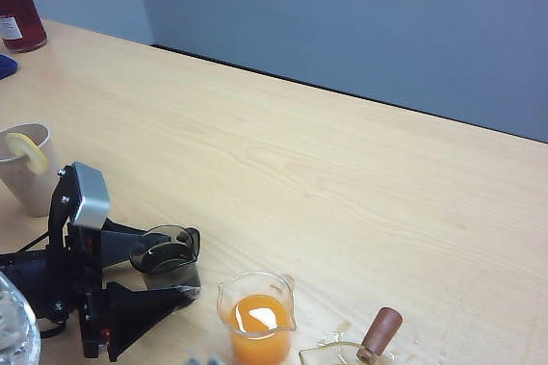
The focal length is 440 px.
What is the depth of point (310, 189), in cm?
52.6
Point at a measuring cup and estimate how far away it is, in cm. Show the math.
Position in the image: (255, 300)
Opposite edges: (221, 319), (294, 319)
Span in pixels = 294 - 221 = 73 px
Physical span ≈ 6.0 cm
Depth = focal length × physical span / span in pixels = 440 × 6.0 / 73 = 36.2 cm
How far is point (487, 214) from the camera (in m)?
0.468
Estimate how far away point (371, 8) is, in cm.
159.4
